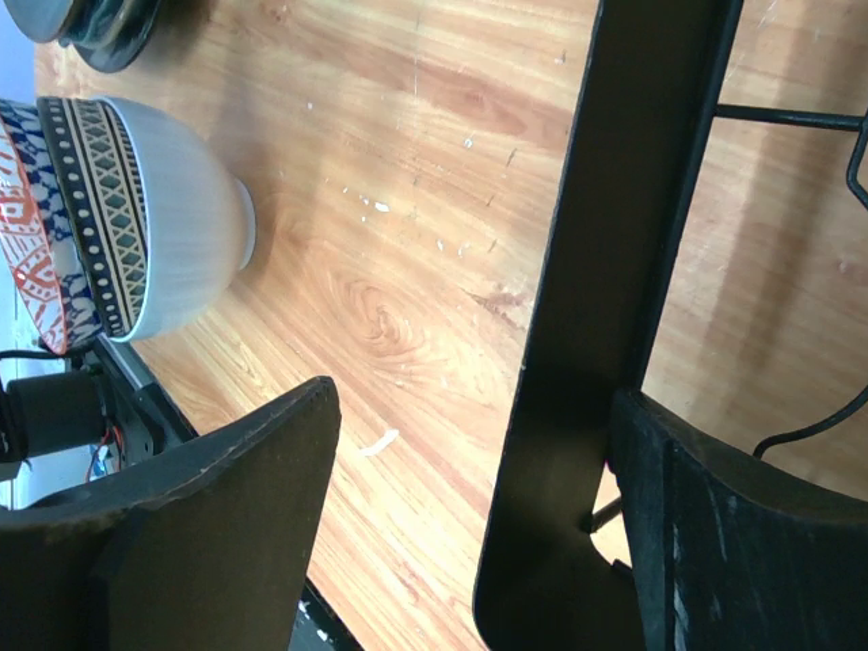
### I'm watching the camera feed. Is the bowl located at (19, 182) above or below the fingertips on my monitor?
above

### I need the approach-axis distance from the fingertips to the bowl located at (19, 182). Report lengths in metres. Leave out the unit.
0.117

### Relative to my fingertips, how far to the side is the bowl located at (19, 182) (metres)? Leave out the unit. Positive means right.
-0.194

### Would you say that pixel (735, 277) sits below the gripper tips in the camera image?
no

